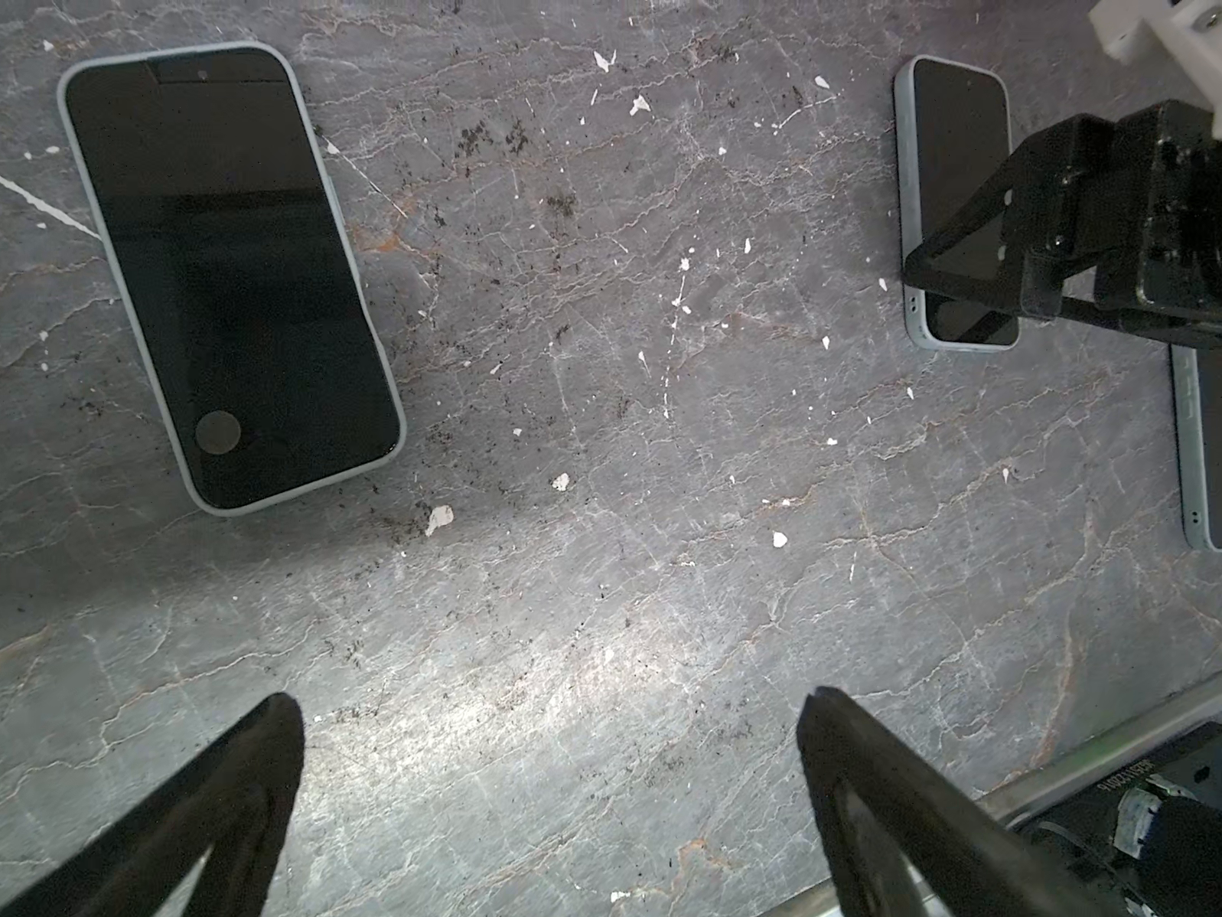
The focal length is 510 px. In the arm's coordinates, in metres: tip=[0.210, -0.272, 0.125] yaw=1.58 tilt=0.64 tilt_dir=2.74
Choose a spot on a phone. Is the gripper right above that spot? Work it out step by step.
Phone: pixel (215, 208)
Spot straight below the gripper: (466, 609)
Error right in the image: about -0.090 m
Error up in the image: about 0.135 m
Image right, in the arm's axes = (cos(yaw), sin(yaw)) = (cos(1.58), sin(1.58)) = (-0.009, 1.000)
Image up, in the arm's axes = (-sin(yaw), cos(yaw)) = (-1.000, -0.009)
Move = error right * image right + error up * image up = -0.090 * (-0.009, 1.000) + 0.135 * (-1.000, -0.009) = (-0.134, -0.091) m
New position = tip + move = (0.210, -0.272) + (-0.134, -0.091) = (0.076, -0.363) m
Distance to move = sqrt((-0.134)^2 + (-0.091)^2) = 0.162 m
Lined up (within 0.02 m)? 0.162 >= 0.02, so no
